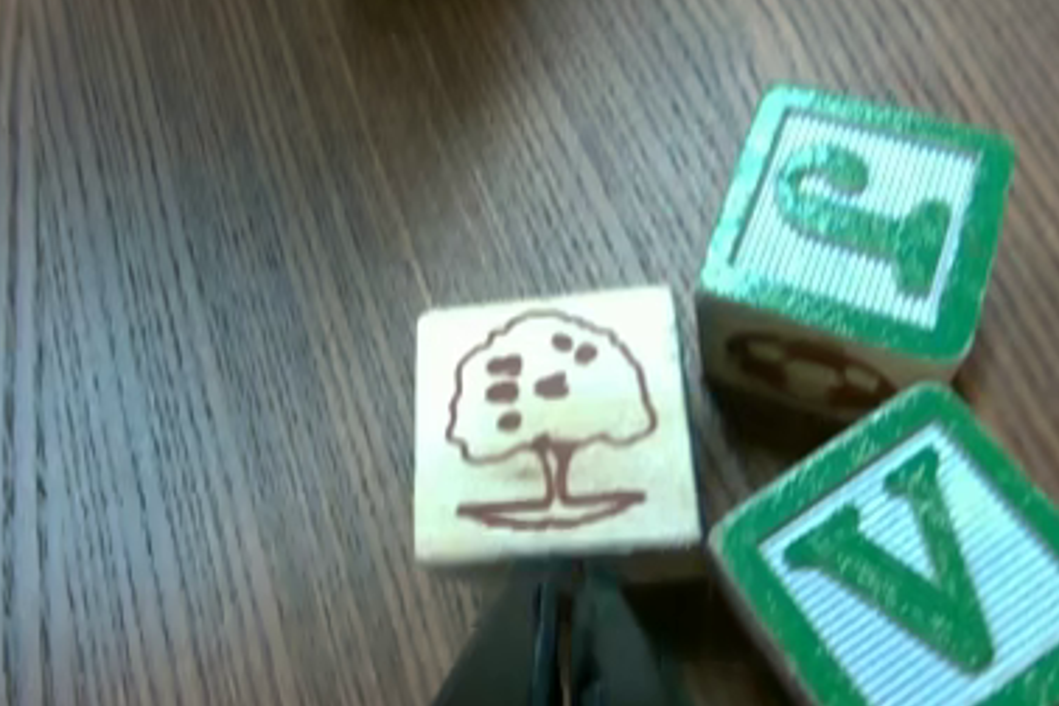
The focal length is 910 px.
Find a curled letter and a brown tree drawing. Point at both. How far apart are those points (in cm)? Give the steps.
Curled letter: at (853, 228), depth: about 10.2 cm
Brown tree drawing: at (550, 427), depth: about 9.8 cm
Offset in the image plane: about 4.0 cm
Depth offset = 10.2 - 9.8 = 0.4 cm
Distance = sqrt(offset in the image plane^2 + depth offset^2) = sqrt(4.0^2 + 0.4^2) = 4.0 cm
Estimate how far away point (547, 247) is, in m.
0.141
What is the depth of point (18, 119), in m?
0.171
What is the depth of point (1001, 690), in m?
0.081
